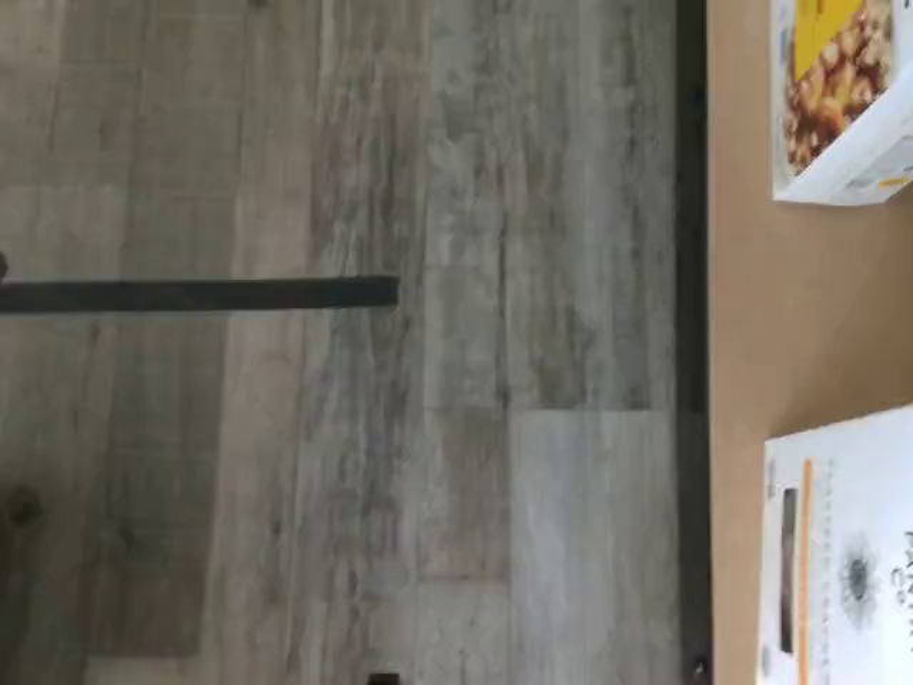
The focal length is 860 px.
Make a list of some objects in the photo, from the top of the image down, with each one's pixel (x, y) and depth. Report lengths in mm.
yellow white food box: [842, 70]; 363 mm
yellow white food box: [836, 594]; 325 mm

